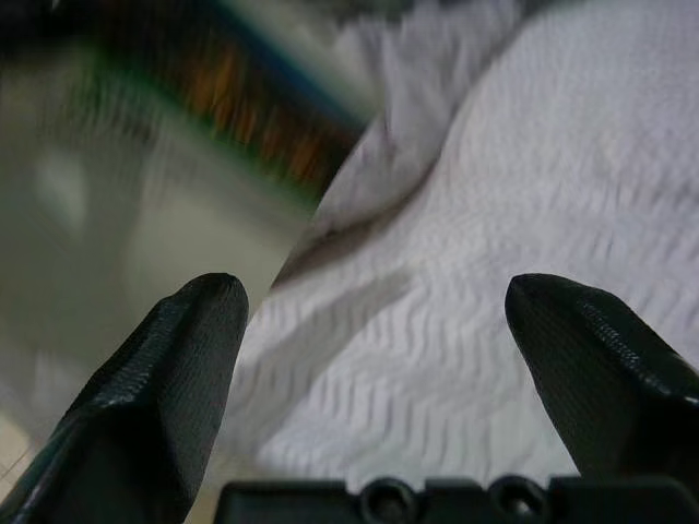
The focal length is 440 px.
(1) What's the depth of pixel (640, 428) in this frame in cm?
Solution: ~6.2 cm.
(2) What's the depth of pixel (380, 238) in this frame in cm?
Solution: ~51.6 cm.
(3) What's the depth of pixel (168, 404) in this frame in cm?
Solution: ~6.2 cm.
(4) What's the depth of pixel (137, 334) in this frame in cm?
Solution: ~7.0 cm.
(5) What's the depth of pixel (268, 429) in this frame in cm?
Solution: ~39.3 cm.
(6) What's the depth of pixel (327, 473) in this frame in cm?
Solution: ~35.2 cm.
